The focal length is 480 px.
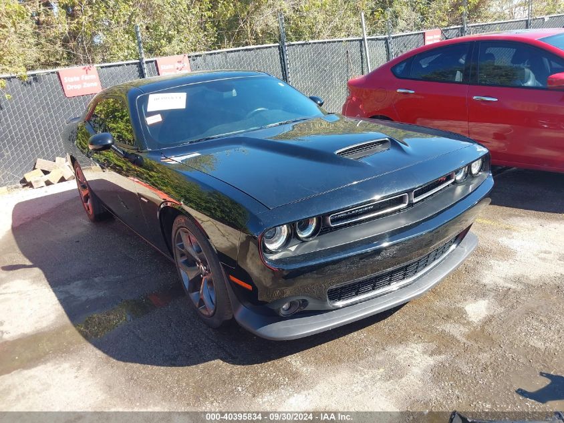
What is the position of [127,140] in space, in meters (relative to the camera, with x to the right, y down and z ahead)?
(-1.25, -0.57, 3.90)

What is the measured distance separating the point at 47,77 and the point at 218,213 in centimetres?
700

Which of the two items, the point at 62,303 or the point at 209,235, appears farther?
the point at 62,303

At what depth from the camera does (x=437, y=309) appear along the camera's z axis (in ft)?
10.6

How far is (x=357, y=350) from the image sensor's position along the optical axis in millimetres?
2902

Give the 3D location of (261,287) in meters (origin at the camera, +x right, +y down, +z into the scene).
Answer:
(-0.11, 0.40, 2.51)

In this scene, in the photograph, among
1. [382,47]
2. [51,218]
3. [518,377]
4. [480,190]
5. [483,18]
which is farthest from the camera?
[483,18]

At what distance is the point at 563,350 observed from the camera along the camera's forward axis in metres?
2.70

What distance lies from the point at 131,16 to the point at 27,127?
18.4ft

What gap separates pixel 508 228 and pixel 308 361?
8.39 feet

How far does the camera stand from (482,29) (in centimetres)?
1521

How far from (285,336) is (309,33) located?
12.6 m

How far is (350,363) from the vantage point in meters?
2.79

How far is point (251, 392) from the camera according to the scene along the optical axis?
263 centimetres

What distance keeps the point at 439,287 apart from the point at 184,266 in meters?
1.83

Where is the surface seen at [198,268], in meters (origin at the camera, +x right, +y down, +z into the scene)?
(-0.54, 0.37, 3.15)

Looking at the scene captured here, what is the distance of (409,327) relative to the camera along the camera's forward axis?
121 inches

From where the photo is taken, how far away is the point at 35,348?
3.29 m

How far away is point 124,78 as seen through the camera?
29.4 ft

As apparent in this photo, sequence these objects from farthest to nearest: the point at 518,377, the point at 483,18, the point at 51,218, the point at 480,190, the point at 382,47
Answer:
the point at 483,18, the point at 382,47, the point at 51,218, the point at 480,190, the point at 518,377

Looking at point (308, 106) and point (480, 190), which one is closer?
point (480, 190)

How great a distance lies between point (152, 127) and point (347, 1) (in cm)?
1352

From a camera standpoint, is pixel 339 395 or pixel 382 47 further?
pixel 382 47
